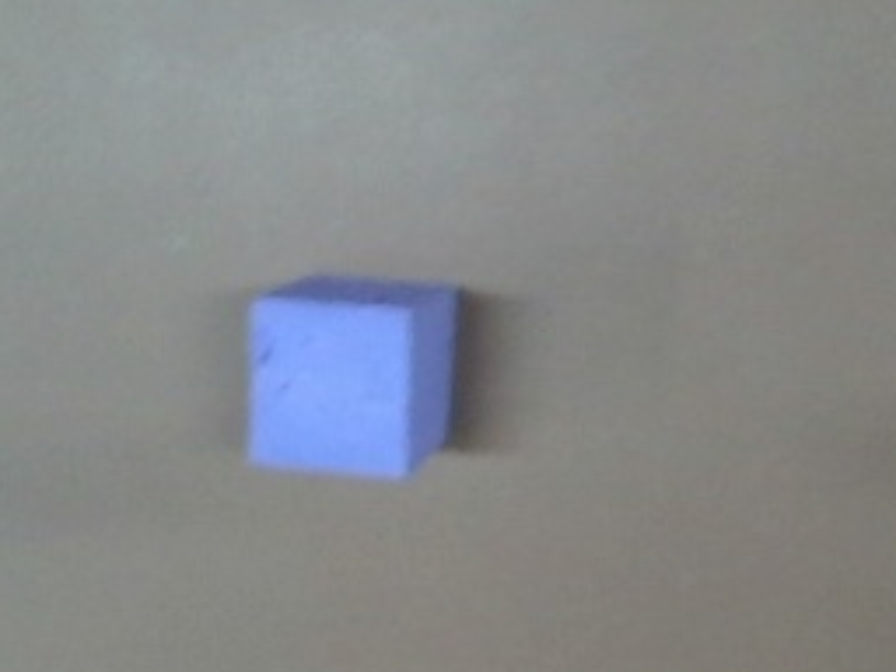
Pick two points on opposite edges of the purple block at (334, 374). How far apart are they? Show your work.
Physical span: about 7.3 cm
Edge pixels: (250, 368), (449, 383)
Span in pixels = sqrt((449 - 250)^2 + (383 - 368)^2) = 200 px
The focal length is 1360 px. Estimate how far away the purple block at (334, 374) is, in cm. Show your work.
Distance = focal length * physical span / span in pixels = 1360 * 7.3 / 200 = 49.6 cm
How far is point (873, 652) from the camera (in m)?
0.528
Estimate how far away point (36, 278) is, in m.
0.554
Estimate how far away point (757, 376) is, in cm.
51.3
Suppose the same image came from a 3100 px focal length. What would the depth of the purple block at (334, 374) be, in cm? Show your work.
Distance = focal length * physical span / span in pixels = 3100 * 7.3 / 200 = 113.2 cm
